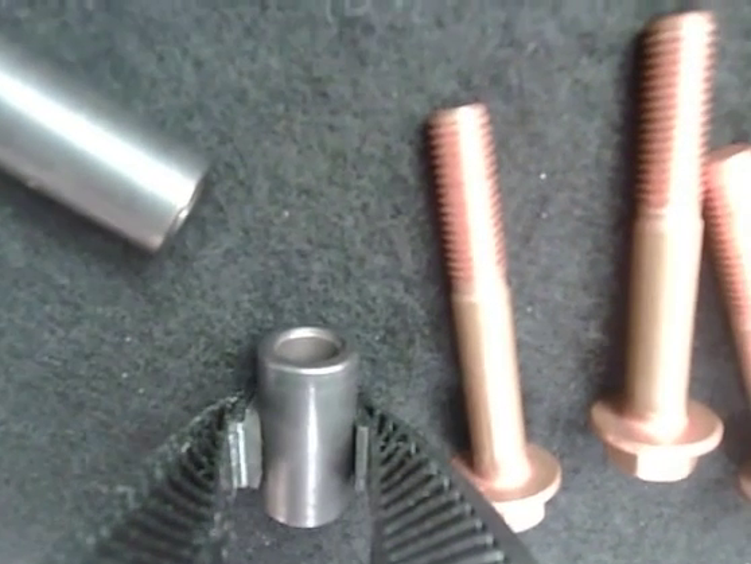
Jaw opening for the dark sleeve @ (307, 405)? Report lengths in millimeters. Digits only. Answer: 18
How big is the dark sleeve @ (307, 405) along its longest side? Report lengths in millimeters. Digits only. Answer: 40
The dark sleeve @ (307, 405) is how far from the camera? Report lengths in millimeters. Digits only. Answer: 111
